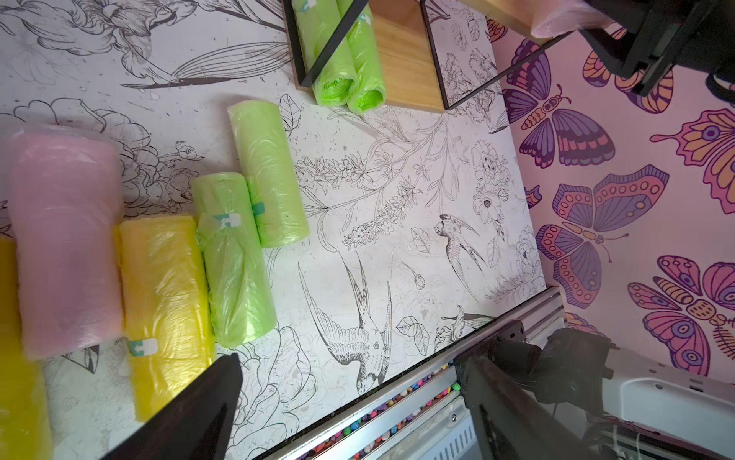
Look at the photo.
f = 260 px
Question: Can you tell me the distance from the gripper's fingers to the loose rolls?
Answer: 15.3 cm away.

